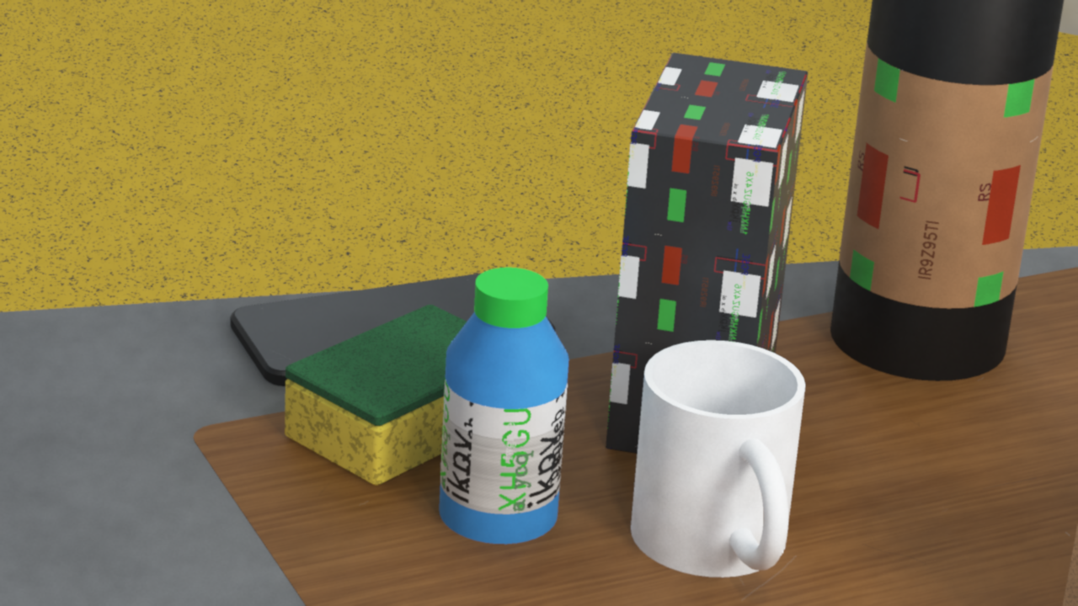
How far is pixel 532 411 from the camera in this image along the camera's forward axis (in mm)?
1010

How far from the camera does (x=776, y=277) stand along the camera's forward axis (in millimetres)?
1120

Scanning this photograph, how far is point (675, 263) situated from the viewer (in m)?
1.06

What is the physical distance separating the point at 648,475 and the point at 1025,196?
0.867ft

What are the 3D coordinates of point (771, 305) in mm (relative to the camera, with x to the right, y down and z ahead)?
(106, 1, 1112)

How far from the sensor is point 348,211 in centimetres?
353.3

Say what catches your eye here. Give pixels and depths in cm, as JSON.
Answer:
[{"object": "mug", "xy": [715, 459], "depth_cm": 99.8}, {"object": "sponge", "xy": [375, 396], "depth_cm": 106.9}]

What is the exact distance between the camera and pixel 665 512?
101.9 cm

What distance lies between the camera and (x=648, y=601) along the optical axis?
1.00 metres

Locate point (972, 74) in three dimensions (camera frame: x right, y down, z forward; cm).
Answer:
(19.8, -10.4, 111.5)

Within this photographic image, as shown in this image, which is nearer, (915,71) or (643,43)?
(915,71)

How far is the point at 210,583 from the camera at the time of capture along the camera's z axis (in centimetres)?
99.9

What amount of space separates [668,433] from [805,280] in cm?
29.7

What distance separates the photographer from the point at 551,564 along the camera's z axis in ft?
3.36

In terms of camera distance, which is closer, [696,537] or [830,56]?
[696,537]

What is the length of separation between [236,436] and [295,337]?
85mm

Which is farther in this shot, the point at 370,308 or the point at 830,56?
the point at 830,56

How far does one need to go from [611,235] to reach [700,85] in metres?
2.42
